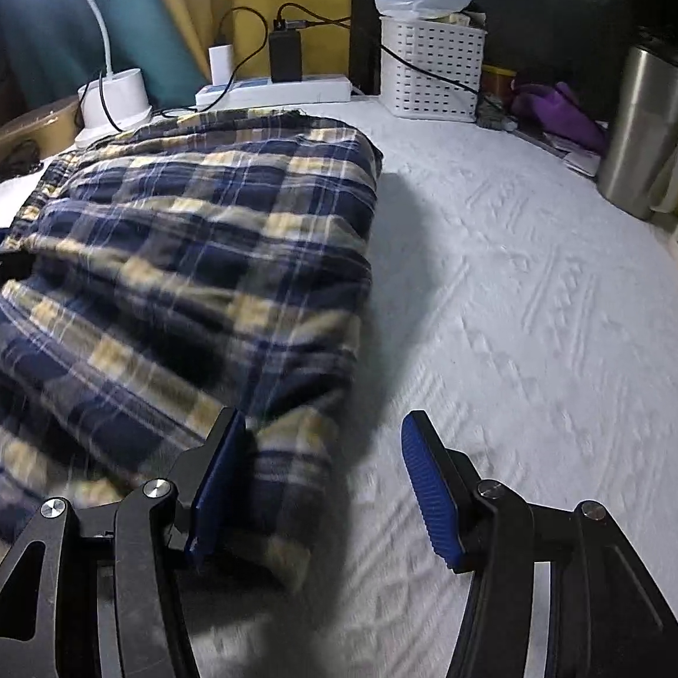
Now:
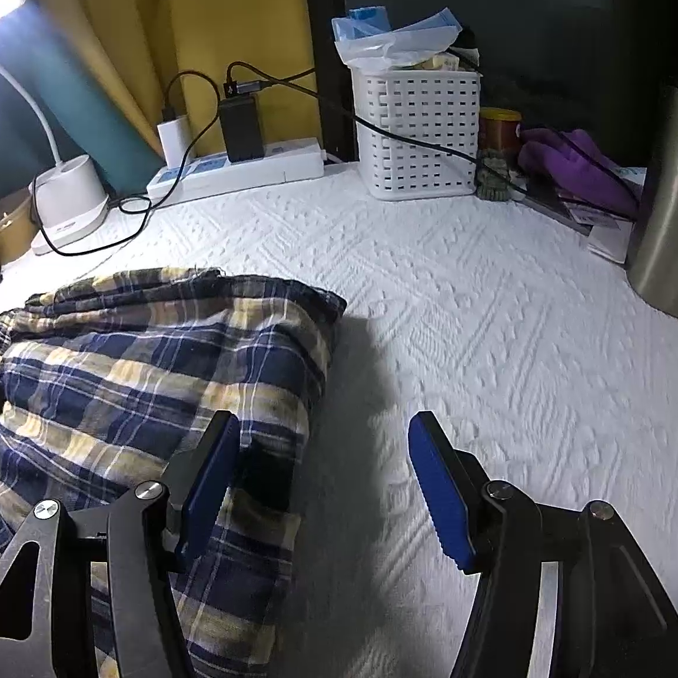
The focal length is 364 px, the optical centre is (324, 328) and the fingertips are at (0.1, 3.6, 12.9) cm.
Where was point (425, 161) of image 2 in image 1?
[437, 91]
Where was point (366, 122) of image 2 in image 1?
[395, 55]
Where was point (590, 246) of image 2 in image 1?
[566, 163]
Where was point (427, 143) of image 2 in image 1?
[440, 77]
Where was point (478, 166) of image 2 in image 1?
[479, 101]
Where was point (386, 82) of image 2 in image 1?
[413, 28]
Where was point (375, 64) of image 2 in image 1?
[405, 14]
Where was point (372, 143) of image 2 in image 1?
[397, 73]
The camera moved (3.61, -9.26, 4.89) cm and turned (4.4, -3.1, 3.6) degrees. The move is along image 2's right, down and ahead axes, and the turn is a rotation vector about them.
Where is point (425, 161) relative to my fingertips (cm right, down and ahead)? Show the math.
Same point in image 1: (437, 91)
Lens distortion: too large to triangulate
Depth: about 26.9 cm
Right of the camera: about 8.4 cm
Down from the camera: about -13.8 cm
Offset = (right, down, depth) - fingertips = (8.4, -13.8, 26.9) - (0.1, 3.6, 12.9) = (8.3, -17.4, 14.0) cm
Is that point where the fingertips would close? no
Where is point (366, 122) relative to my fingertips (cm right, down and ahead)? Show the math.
Same point in image 1: (395, 55)
Lens distortion: too large to triangulate
Depth: about 24.5 cm
Right of the camera: about 3.2 cm
Down from the camera: about -15.7 cm
Offset = (right, down, depth) - fingertips = (3.2, -15.7, 24.5) - (0.1, 3.6, 12.9) = (3.1, -19.3, 11.6) cm
Is that point where the fingertips would close? no
